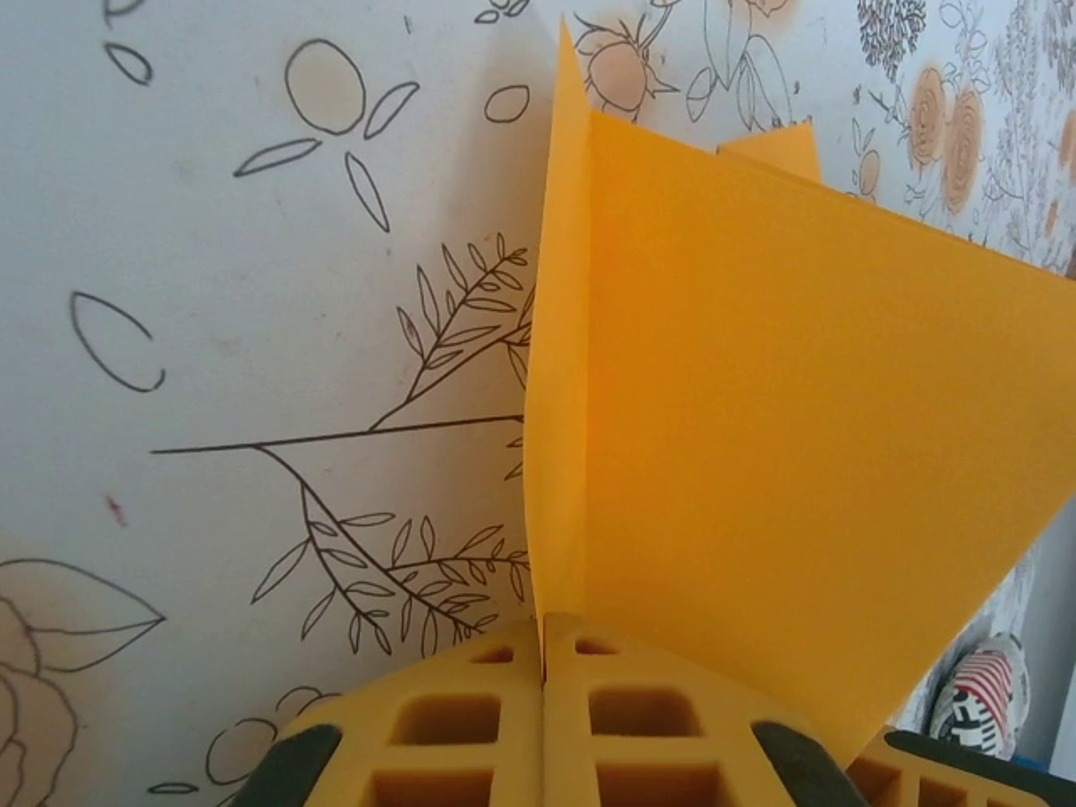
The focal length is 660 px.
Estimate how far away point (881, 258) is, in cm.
8.6
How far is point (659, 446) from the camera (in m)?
0.101
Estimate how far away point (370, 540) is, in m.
0.085
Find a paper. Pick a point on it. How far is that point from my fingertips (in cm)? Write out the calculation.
Where the fingertips would meet: pixel (544, 650), depth ≈ 9.3 cm
Paper: pixel (816, 390), depth ≈ 9.1 cm
Ahead = object depth - fingertip depth = 9.1 - 9.3 = -0.2 cm
Right of the fingertips ≈ 3.8 cm
Down from the fingertips ≈ -3.7 cm
Straight-line distance = sqrt(ahead^2 + right^2 + down^2) = sqrt((-0.2)^2 + 3.8^2 + (-3.7)^2) = 5.3 cm
